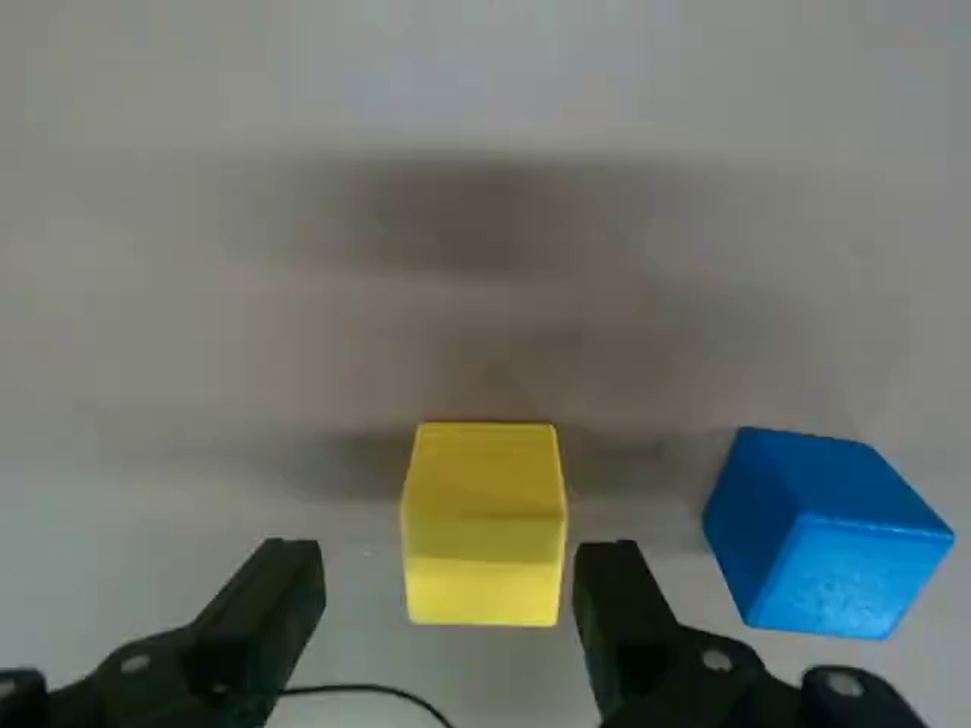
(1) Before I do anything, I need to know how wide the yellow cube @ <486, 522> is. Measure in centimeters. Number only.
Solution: 5
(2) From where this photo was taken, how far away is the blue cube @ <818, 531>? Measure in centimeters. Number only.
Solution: 17
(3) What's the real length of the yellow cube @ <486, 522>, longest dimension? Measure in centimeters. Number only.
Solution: 7
